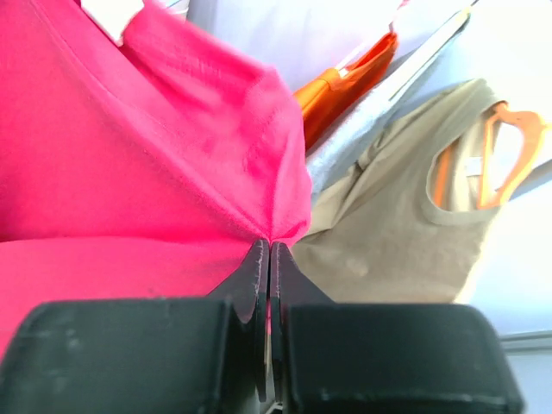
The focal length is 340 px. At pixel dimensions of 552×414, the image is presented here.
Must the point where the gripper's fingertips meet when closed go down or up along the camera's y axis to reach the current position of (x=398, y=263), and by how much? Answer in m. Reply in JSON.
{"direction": "down", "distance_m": 0.048}

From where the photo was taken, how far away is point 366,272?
44.3 cm

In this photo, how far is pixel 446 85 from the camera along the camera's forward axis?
539 millimetres

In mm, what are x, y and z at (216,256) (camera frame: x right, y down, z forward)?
(-31, 25, 169)

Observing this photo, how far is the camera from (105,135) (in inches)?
7.17

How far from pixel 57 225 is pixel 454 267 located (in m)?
0.32

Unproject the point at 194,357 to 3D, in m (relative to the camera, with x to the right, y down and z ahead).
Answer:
(-0.008, 0.014, 0.032)

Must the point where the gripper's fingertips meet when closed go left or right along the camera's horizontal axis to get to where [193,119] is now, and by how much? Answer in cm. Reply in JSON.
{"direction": "left", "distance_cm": 4.1}

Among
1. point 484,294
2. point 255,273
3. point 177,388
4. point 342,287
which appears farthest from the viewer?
point 484,294

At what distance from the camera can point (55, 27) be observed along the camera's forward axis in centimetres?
16.9

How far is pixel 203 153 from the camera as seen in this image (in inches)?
6.76

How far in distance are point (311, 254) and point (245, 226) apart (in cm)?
43.1

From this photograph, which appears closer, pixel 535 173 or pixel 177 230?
pixel 177 230

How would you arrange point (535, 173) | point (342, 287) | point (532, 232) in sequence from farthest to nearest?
point (532, 232), point (342, 287), point (535, 173)

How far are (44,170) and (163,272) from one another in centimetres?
9.6

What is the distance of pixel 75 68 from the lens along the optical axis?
0.571ft

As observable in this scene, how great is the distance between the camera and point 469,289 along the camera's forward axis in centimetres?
28.4

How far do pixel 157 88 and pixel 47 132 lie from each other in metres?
0.07

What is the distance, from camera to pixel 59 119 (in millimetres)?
185

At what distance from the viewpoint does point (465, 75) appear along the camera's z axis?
51.7 cm

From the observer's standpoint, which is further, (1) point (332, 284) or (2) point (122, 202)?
(1) point (332, 284)

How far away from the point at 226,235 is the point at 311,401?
14.1cm

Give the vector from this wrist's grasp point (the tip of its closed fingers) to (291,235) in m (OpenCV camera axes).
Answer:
(0.009, -0.005, 0.002)

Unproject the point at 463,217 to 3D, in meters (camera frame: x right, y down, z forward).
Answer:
(0.188, 0.011, 0.339)

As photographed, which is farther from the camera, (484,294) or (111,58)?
(484,294)

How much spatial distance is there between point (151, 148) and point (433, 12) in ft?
1.71

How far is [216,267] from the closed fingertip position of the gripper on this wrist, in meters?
0.04
